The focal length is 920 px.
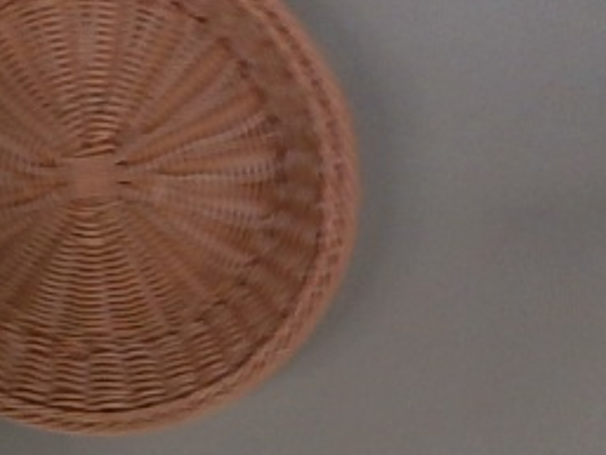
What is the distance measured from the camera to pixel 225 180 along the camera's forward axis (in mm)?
531

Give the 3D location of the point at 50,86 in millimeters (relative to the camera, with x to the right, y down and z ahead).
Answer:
(-144, -80, 503)

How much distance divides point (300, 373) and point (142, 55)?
0.227 metres

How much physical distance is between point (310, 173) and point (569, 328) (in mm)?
202

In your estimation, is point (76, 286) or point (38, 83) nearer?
point (38, 83)

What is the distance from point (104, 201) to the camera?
529 mm

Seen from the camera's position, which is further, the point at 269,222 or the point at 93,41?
the point at 269,222

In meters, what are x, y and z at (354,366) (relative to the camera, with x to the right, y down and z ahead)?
(0.030, 0.086, 0.595)

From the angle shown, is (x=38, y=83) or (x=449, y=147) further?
(x=449, y=147)

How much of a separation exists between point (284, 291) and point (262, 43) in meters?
0.141

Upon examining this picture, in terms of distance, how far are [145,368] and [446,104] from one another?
0.237m

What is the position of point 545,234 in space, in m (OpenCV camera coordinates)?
(0.143, 0.003, 0.576)

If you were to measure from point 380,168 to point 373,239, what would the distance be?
0.045 m

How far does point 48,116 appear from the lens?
0.508 m

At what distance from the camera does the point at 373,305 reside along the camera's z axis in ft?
1.910

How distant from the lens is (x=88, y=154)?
0.518 m

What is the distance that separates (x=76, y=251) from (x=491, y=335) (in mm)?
261

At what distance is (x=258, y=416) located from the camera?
1.974 feet

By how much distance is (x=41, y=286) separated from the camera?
0.544 meters

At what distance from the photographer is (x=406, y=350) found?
0.594 metres

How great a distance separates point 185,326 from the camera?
55.6cm
